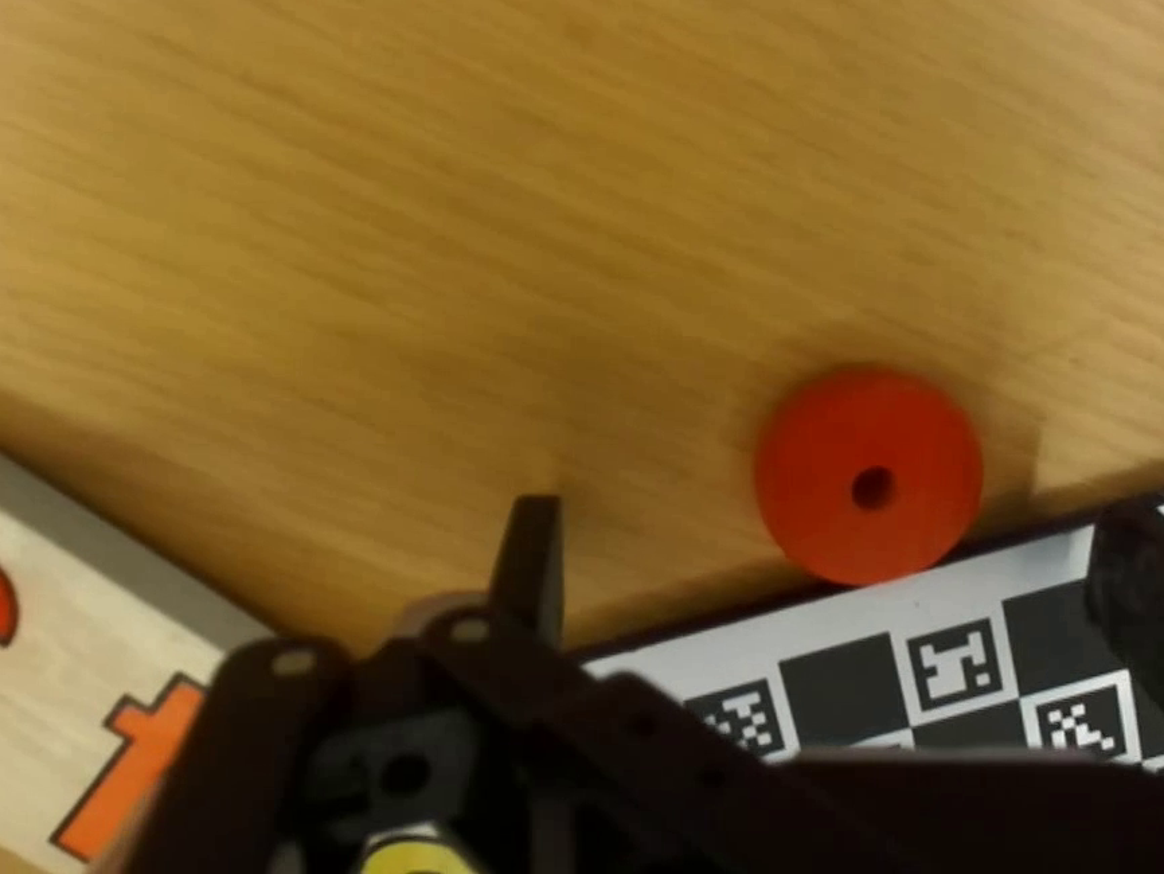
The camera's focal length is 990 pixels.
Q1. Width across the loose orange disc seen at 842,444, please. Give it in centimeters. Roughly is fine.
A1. 4

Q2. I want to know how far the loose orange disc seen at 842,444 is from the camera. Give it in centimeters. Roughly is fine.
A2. 16

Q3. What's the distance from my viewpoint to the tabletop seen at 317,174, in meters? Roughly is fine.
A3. 0.15

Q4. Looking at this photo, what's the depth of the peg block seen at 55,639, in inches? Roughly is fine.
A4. 6

